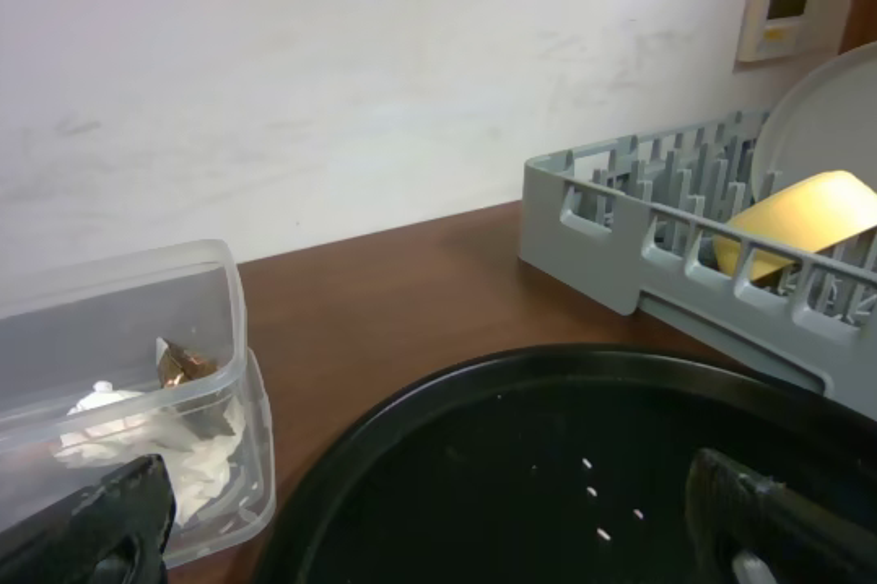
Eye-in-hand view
Estimate how far the white tissue sits to the left or right of the gripper tips.
(a) left 5 inches (b) right 5 inches
Answer:
a
Estimate how far the small yellow bowl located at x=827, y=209 sits to the left or right of the gripper tips.
(a) right 11 inches (b) left 11 inches
Answer:
a
In the approach direction, what's the distance between the fingertips and the small yellow bowl?
(a) 23 inches (b) 11 inches
Answer:
b
